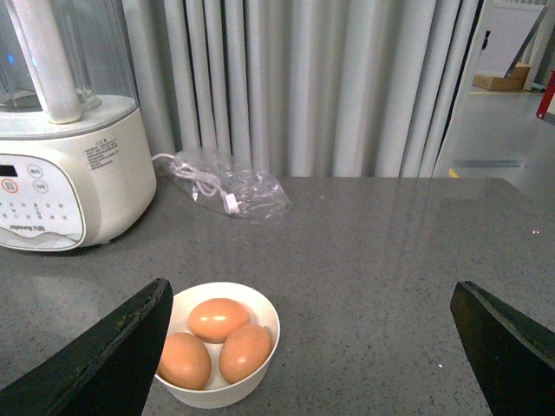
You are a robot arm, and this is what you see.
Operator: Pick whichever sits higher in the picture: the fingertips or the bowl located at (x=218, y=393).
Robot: The fingertips.
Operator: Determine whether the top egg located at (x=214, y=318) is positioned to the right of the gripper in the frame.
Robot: No.
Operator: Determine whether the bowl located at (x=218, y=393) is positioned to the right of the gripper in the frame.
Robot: No.
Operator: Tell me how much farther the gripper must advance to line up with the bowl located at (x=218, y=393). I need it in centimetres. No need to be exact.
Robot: 8 centimetres.
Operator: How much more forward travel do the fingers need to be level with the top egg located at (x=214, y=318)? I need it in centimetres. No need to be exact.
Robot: 15 centimetres.
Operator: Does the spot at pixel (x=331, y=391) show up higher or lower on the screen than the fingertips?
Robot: Lower.
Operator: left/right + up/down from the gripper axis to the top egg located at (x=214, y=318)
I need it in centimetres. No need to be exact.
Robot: Left: 7 centimetres / down: 18 centimetres.
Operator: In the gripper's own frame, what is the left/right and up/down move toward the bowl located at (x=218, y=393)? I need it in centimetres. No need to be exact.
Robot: Left: 5 centimetres / down: 18 centimetres.
